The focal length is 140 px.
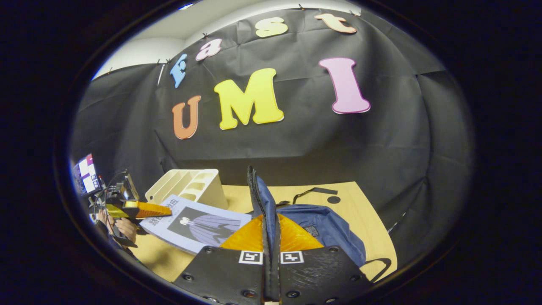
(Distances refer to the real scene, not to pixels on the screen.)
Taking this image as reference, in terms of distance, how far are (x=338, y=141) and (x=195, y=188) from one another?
60.1 cm

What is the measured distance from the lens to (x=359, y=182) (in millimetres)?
566

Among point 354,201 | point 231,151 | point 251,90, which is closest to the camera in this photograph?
point 354,201

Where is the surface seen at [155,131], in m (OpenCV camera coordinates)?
(-1.001, -0.348, 0.891)

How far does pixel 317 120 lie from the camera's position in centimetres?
51.0

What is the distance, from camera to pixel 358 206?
426mm

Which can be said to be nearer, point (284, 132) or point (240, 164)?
point (284, 132)

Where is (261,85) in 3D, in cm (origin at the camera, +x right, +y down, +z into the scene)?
(-3.2, -41.8, 54.2)

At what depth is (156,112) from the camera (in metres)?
0.845

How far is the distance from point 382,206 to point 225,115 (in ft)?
3.250

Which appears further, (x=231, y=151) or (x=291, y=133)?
(x=231, y=151)

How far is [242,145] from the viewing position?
2.188ft

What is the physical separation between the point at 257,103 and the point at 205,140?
0.388 metres

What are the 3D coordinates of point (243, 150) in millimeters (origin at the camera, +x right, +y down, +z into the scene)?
(-121, -85, 673)

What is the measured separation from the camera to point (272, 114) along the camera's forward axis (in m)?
0.571

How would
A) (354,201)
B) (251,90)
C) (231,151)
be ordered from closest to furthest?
1. (354,201)
2. (251,90)
3. (231,151)

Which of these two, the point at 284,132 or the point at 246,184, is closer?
the point at 284,132

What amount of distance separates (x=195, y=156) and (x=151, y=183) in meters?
0.774

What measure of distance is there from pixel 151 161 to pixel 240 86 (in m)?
1.129

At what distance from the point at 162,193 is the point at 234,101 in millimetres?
597

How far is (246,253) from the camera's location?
6.8 centimetres

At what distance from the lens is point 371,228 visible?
30.0 centimetres

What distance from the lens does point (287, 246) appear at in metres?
0.082
